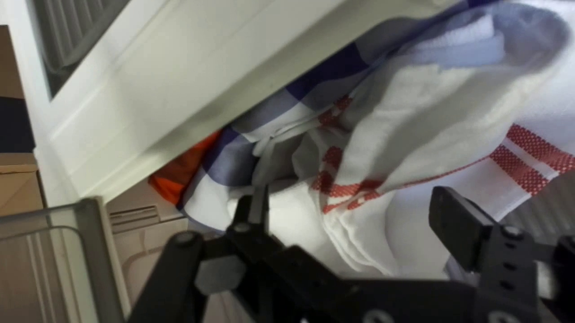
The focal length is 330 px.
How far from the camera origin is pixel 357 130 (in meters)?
0.116

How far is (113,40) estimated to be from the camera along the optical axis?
0.149 metres

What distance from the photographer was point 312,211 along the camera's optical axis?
0.179 meters

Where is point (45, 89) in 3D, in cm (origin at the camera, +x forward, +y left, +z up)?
(18.7, 13.8, 4.2)

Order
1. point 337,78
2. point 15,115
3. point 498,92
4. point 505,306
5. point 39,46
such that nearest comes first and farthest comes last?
point 505,306
point 498,92
point 337,78
point 39,46
point 15,115

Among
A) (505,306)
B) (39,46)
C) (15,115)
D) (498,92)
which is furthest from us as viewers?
(15,115)

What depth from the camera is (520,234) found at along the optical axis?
120mm

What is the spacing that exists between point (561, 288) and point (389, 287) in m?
0.071

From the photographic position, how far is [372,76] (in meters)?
0.152

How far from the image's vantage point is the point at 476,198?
0.560ft

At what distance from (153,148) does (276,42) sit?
7.7 cm

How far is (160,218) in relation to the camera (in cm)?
23.8

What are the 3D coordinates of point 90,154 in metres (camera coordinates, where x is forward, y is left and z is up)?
(0.166, 0.100, 0.004)

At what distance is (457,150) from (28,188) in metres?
1.004

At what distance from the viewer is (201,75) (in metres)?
0.123

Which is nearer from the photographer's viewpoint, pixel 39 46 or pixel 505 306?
pixel 505 306

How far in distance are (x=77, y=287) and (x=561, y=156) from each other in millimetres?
232

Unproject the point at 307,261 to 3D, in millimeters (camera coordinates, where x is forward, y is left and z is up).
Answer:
(93, -5, -28)

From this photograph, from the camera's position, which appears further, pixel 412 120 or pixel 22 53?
pixel 22 53

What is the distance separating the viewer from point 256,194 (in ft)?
0.487

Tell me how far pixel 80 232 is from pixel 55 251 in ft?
0.043

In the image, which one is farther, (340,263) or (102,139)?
(340,263)

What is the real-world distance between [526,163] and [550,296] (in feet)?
0.220
